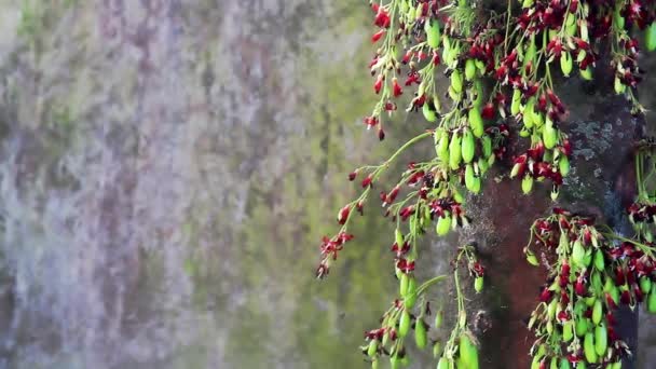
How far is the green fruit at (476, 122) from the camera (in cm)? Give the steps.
Opposite edges: (472, 108), (480, 137)
Actual size ≈ 2.5 cm
Size in the image = √((480 − 472)² + (137 − 108)²) = 30 px
Focal length ≈ 2120 px
Distance from the camera = focal length × actual size / size in the image = 2120 × 2.5 / 30 = 176.7 cm
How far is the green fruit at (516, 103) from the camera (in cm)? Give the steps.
Opposite edges: (517, 88), (514, 115)
Actual size ≈ 2.1 cm
Size in the image = √((517 − 514)² + (115 − 88)²) = 27 px
Distance from the camera = focal length × actual size / size in the image = 2120 × 2.1 / 27 = 164.9 cm
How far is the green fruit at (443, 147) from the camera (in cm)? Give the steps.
Opposite edges: (444, 130), (443, 162)
Actual size ≈ 2.7 cm
Size in the image = √((444 − 443)² + (162 − 130)²) = 32 px
Distance from the camera = focal length × actual size / size in the image = 2120 × 2.7 / 32 = 178.9 cm
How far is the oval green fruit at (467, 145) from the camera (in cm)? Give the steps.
Opposite edges: (468, 128), (468, 163)
Actual size ≈ 2.8 cm
Size in the image = 163 − 128 = 35 px
Distance from the camera = focal length × actual size / size in the image = 2120 × 2.8 / 35 = 169.6 cm
